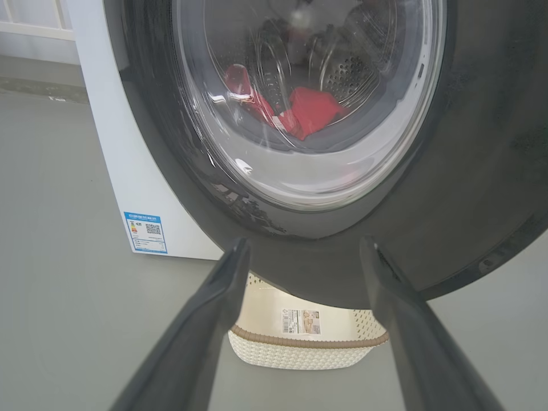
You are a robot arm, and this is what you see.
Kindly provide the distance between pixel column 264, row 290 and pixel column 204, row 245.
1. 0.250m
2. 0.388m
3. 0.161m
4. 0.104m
3
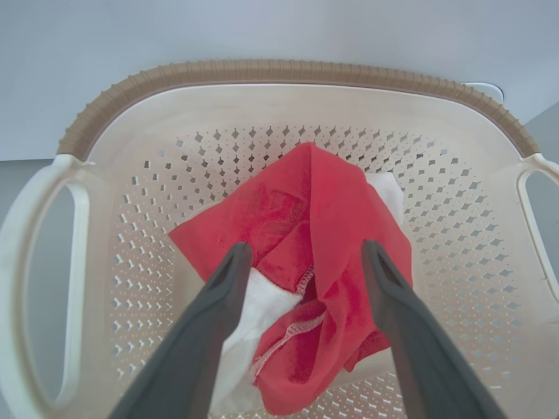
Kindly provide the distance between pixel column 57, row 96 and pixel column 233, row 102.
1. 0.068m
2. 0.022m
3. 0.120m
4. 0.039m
3
